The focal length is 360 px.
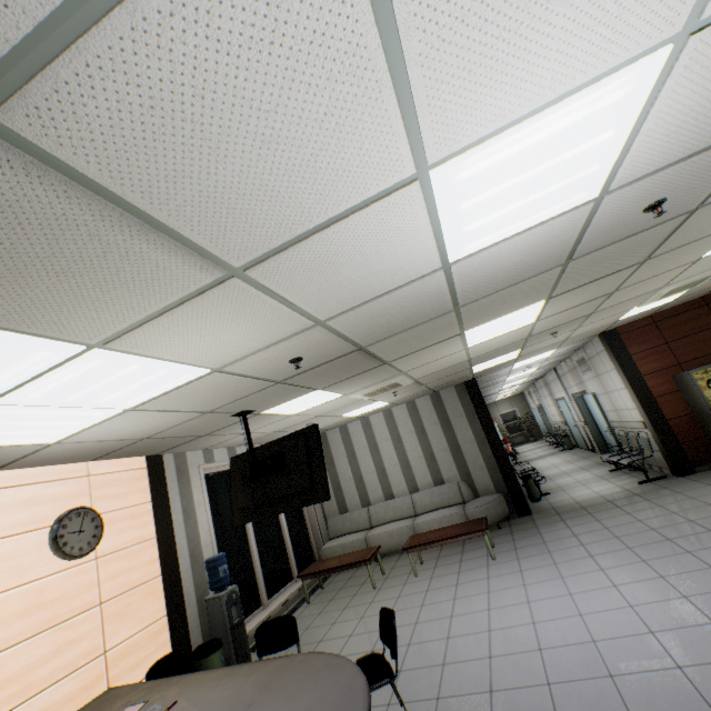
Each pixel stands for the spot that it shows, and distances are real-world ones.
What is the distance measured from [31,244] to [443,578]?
271 inches

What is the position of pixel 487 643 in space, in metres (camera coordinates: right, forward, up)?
(1.44, 3.89, -3.15)

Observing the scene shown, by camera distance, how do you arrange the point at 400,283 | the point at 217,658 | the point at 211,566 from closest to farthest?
the point at 400,283 → the point at 217,658 → the point at 211,566

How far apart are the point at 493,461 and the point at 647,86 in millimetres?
8171

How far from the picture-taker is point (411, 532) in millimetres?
8031

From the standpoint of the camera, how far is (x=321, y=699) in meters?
2.52

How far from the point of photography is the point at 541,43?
1145mm

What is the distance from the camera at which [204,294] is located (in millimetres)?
1890

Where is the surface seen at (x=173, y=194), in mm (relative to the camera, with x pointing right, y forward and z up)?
(-640, 1253, 566)

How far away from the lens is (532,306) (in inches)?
163

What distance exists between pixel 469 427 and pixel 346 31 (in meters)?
8.74

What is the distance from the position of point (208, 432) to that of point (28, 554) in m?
2.19

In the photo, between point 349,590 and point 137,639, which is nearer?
point 137,639

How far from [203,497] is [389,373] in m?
3.93

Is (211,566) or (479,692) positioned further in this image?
(211,566)

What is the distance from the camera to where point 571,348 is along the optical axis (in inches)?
366

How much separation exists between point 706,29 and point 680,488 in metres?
8.05

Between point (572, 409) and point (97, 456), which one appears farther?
point (572, 409)

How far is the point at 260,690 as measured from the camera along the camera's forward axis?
2.89 m

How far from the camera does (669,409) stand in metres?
7.52

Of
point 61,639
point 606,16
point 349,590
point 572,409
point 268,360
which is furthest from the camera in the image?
point 572,409

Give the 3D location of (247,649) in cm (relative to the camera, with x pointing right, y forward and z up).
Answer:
(-159, 523, -433)

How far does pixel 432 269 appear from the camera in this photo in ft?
7.99
